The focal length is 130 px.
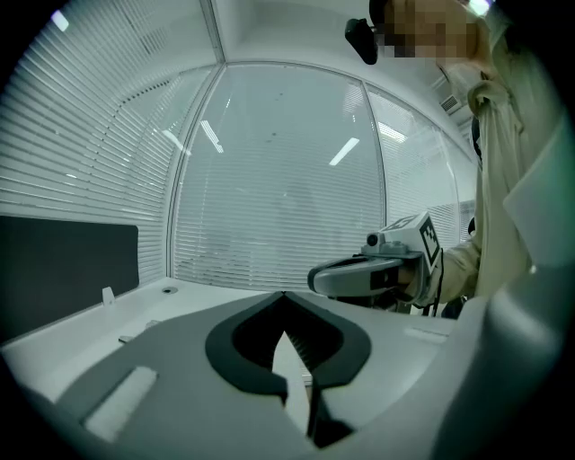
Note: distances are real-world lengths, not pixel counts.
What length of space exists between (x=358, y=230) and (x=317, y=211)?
0.25 metres

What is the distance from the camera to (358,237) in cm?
68.4

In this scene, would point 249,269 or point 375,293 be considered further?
point 249,269

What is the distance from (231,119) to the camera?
65.2 cm

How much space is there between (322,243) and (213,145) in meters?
0.80

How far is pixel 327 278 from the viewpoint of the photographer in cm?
12.5

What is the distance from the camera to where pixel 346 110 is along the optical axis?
72.2 centimetres

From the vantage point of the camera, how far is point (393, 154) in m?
0.74

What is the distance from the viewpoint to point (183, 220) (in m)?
0.61

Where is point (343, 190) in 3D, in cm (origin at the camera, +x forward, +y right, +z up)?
(68.7, 30.5, 20.9)

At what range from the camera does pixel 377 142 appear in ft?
2.39

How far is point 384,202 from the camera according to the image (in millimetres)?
707

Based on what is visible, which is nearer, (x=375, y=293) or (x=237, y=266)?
(x=375, y=293)

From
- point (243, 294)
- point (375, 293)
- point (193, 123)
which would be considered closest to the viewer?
point (375, 293)

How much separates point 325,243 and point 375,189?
46.0cm

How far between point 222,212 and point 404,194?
1126 mm

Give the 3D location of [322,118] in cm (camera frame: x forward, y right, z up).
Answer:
(69.9, 21.9, 69.5)

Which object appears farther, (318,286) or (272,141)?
(272,141)

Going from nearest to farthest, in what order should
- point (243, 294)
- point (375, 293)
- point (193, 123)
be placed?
point (375, 293) → point (243, 294) → point (193, 123)

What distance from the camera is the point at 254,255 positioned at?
24.86 inches

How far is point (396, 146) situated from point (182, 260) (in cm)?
156.7

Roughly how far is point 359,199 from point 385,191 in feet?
0.68

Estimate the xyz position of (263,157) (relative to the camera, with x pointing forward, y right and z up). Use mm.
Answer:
(657, -123, 372)
